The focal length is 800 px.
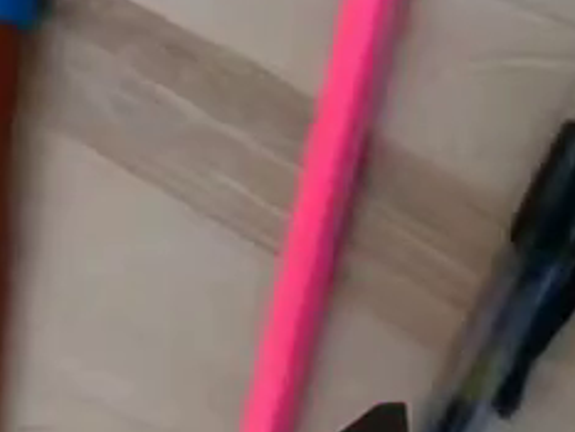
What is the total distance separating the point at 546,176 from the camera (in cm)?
10.6

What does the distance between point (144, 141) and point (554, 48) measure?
61 mm

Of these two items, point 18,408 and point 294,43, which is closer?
point 294,43

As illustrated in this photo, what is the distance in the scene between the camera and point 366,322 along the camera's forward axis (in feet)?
0.397

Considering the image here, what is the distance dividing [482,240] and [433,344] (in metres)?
0.018

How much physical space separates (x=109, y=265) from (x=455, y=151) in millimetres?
57

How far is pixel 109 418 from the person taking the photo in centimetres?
13.8

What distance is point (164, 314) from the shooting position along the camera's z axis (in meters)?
0.131

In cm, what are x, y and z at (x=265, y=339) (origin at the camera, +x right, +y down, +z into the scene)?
(-0.3, 1.8, 12.1)

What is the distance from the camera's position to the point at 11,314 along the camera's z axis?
140mm

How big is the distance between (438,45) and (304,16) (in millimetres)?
19

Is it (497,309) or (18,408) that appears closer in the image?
(497,309)

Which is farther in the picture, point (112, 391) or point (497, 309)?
point (112, 391)

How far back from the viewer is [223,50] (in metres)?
0.120

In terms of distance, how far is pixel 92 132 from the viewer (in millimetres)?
129

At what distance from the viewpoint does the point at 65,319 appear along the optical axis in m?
0.137

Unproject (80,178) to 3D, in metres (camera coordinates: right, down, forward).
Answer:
(-0.030, -0.005, 0.132)

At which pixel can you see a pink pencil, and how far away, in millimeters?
(309, 191), 115 millimeters

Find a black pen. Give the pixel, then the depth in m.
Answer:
(526, 304), 0.110 m
